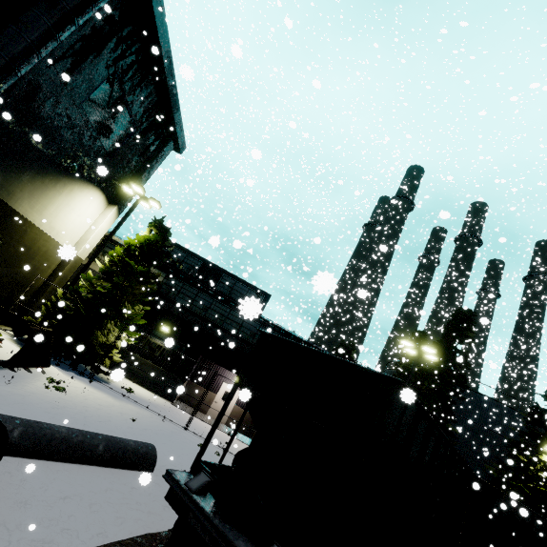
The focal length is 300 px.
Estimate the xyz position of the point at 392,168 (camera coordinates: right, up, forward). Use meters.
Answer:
(2.26, 2.00, 5.83)

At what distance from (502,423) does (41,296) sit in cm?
4118

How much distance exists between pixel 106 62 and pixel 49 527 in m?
16.7

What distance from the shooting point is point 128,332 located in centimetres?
1750

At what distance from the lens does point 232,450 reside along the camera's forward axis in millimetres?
16088

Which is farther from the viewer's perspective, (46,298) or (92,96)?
(46,298)

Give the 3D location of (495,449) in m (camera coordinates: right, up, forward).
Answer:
(21.91, -17.47, 29.80)

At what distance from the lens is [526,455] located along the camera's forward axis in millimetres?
24917

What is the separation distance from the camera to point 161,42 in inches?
588

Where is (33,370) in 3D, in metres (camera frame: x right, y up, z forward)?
(-9.20, -3.73, 11.70)

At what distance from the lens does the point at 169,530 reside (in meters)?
6.53

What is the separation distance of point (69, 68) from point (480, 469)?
42.7 m

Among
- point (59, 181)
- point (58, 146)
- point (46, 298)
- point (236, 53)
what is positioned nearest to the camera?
point (236, 53)

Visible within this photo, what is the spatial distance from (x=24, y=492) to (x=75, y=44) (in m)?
14.8

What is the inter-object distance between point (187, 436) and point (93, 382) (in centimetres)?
531

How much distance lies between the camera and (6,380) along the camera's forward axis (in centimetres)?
962

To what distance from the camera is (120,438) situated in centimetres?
845

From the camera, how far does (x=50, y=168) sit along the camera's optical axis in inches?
549

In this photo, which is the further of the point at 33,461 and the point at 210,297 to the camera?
the point at 210,297

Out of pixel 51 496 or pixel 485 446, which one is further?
pixel 485 446

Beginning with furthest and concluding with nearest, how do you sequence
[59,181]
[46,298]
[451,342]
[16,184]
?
[451,342]
[46,298]
[59,181]
[16,184]

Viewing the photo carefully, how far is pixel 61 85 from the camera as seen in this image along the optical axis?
12.4 meters

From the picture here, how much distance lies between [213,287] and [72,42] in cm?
1723
